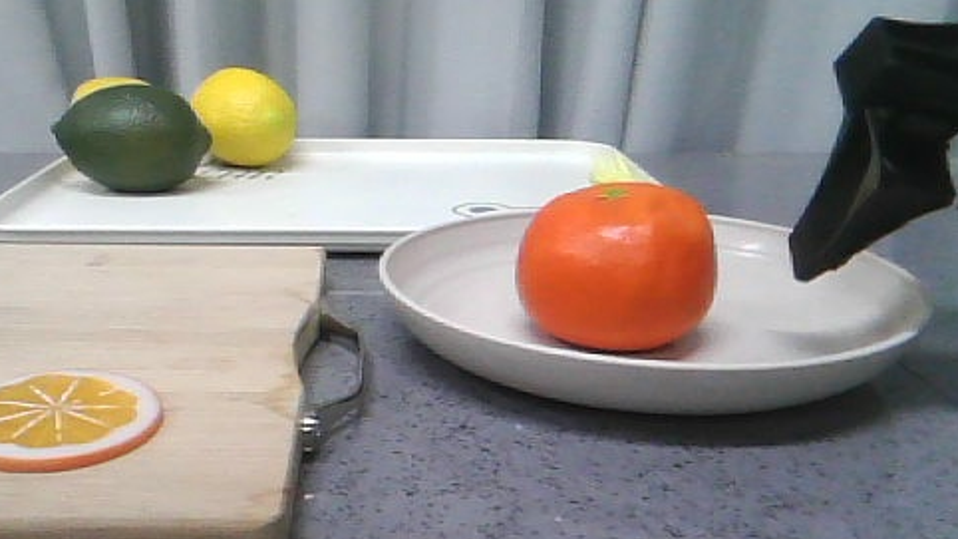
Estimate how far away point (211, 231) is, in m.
0.481
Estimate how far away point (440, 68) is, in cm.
75.6
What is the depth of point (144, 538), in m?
0.230
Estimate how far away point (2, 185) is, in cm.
76.1
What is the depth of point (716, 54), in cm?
76.6
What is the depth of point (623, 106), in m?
0.750
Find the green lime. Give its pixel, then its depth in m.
(126, 138), 0.574 m
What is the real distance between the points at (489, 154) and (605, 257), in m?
0.408
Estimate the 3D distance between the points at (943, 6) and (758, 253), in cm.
46.1
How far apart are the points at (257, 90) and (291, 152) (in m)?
0.071
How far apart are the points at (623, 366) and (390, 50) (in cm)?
59.7
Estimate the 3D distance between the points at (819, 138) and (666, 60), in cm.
15.2
